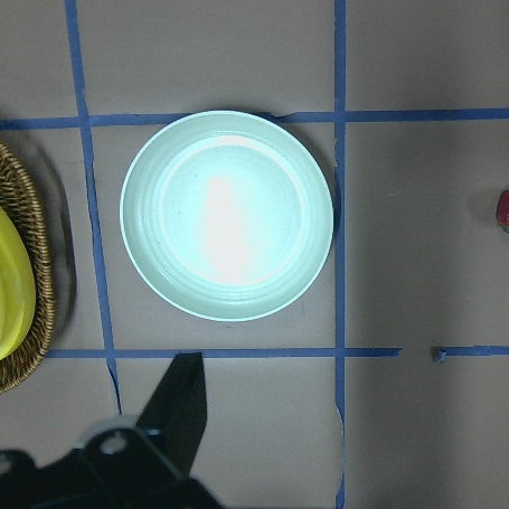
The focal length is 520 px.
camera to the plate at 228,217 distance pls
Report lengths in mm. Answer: 496 mm
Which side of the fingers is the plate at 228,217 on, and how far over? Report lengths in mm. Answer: Left: 109 mm
